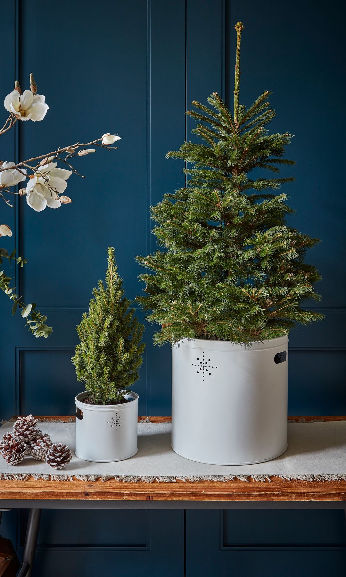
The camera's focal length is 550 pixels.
* **estimated width of the white magnolia flower at pixel (46, 187):** 8.4 centimetres
* **estimated width of the large potted christmas tree at pixel (228, 285):** 36.6 centimetres
* **estimated width of the bucket-shaped planter at pixel (229, 401):** 24.6 centimetres
* **the large potted christmas tree at pixel (228, 285) estimated length:** 94.8 centimetres
* **deeper of the white magnolia flower at pixel (46, 187) and the bucket-shaped planter at pixel (229, 401):** the bucket-shaped planter
